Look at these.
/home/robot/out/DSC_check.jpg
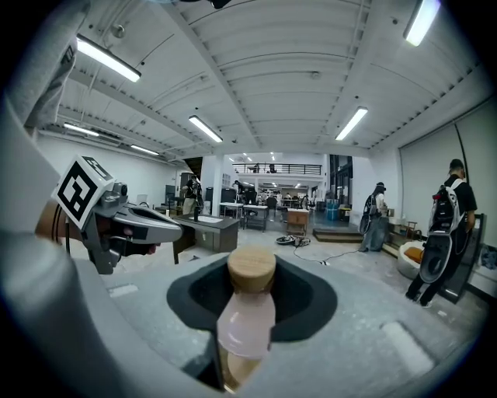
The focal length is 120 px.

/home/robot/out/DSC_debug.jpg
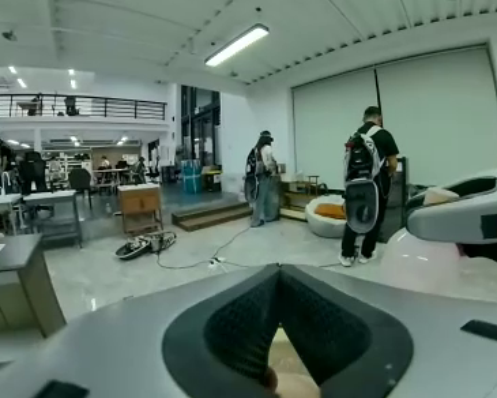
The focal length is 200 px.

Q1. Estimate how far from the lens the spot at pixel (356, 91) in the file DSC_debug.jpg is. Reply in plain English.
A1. Seen from the camera, the spot at pixel (356, 91) in the file DSC_debug.jpg lies at a depth of 2.97 m.

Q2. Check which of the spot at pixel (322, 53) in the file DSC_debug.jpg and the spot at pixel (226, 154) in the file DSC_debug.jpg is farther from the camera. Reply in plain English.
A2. Comparing how far the spot at pixel (322, 53) in the file DSC_debug.jpg and the spot at pixel (226, 154) in the file DSC_debug.jpg are from the camera, the farther is the spot at pixel (226, 154) in the file DSC_debug.jpg.

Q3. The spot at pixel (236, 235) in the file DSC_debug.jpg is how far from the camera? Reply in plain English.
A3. The distance between the lens and the spot at pixel (236, 235) in the file DSC_debug.jpg is 3.20 m.

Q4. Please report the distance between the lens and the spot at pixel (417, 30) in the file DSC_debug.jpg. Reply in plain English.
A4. Relative to the camera, the spot at pixel (417, 30) in the file DSC_debug.jpg sits at a depth of 1.74 m.

